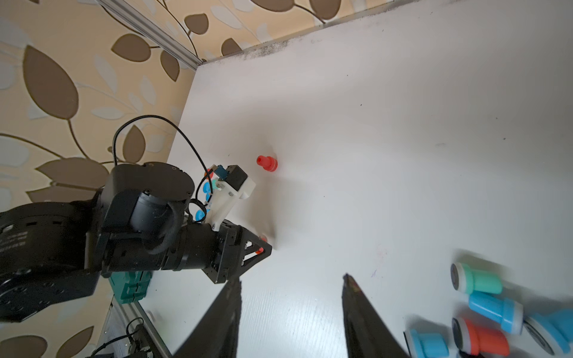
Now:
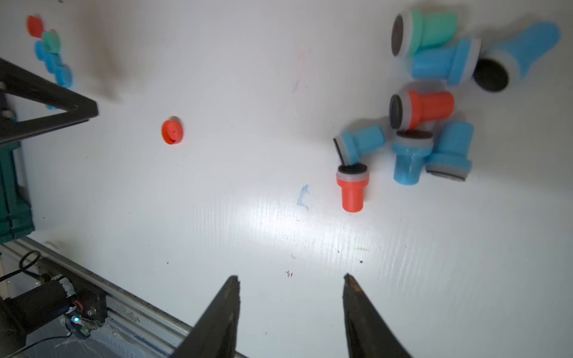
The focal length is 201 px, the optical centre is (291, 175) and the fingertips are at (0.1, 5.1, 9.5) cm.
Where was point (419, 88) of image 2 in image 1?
[476, 321]
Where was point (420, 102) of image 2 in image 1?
[476, 335]
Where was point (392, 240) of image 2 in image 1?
out of view
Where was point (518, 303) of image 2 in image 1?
out of view
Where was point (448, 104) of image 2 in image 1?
[503, 346]
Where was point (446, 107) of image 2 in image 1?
[501, 347]
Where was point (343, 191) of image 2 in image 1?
out of view
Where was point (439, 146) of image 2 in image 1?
out of view
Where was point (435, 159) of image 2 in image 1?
out of view
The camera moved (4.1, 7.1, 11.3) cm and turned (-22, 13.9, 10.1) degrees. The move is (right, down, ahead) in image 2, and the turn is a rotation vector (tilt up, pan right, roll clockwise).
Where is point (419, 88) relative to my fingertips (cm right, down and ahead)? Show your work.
Same point in image 1: (476, 321)
Lens distortion: small, but non-square pixels can throw off triangulation
Depth by eye ≈ 15.4 cm
Right of the camera ≈ 9.8 cm
Down from the camera ≈ -6.2 cm
From the fingertips = (right, down, depth) − fingertips = (9.8, -6.2, 15.4) − (0.1, 5.1, 9.5) = (9.7, -11.3, 5.9) cm
Would the fingertips close on that exact spot? no
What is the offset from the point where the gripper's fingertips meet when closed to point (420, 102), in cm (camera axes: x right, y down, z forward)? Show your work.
Same point in image 1: (476, 335)
Lens distortion: small, but non-square pixels can throw off triangulation
Depth by eye ≈ 13.6 cm
Right of the camera ≈ 8.7 cm
Down from the camera ≈ -4.6 cm
From the fingertips = (right, down, depth) − fingertips = (8.7, -4.6, 13.6) − (0.1, 5.1, 9.5) = (8.6, -9.7, 4.1) cm
Would the fingertips close on that exact spot? no
